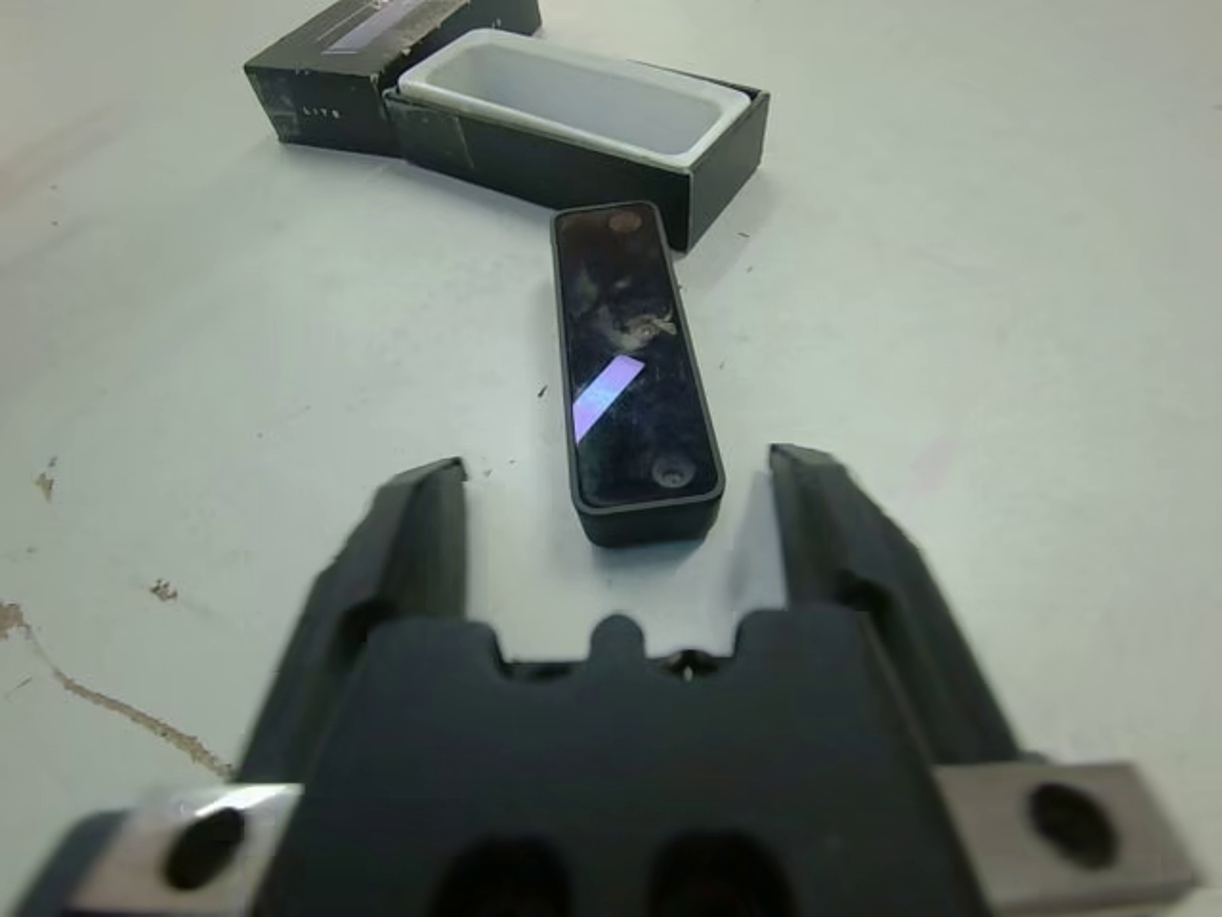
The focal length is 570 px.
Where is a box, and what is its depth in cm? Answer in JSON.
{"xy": [562, 128], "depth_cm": 15.0}
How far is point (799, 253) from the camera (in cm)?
15.3
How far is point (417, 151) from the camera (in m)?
0.18
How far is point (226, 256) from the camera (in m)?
0.16
